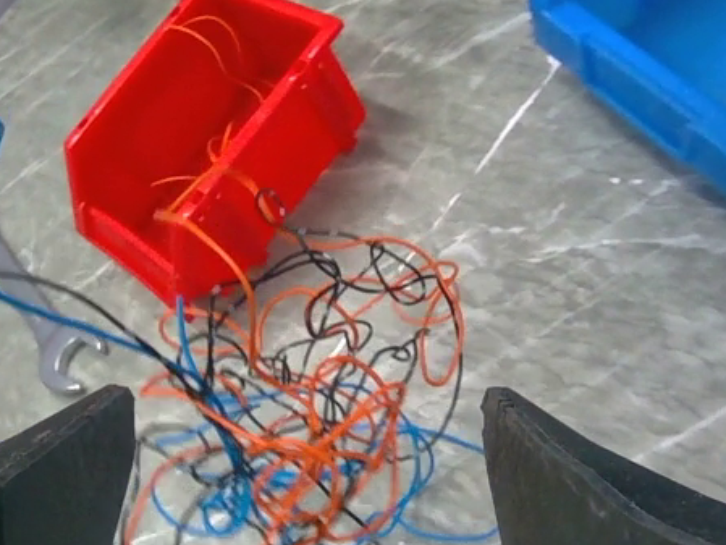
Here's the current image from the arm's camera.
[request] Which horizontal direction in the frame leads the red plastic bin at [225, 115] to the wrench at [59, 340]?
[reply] left
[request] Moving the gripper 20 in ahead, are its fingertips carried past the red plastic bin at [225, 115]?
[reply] yep
